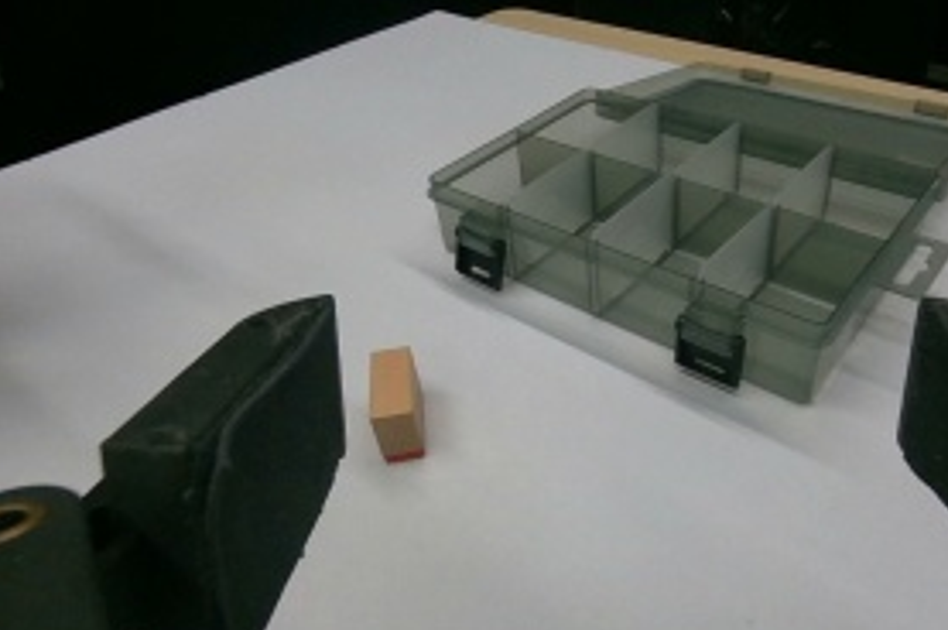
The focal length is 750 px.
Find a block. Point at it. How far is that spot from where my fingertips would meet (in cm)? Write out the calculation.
Where the fingertips would meet: pixel (615, 333), depth ≈ 11.2 cm
Block: pixel (395, 402), depth ≈ 25.6 cm
Ahead = object depth - fingertip depth = 25.6 - 11.2 = 14.4 cm
Right of the fingertips ≈ -6.4 cm
Down from the fingertips ≈ 3.2 cm
Total distance = sqrt(ahead^2 + right^2 + down^2) = sqrt(14.4^2 + (-6.4)^2 + 3.2^2) = 16.1 cm
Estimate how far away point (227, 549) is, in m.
0.064
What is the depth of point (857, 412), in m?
0.272
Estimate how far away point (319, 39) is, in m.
1.268
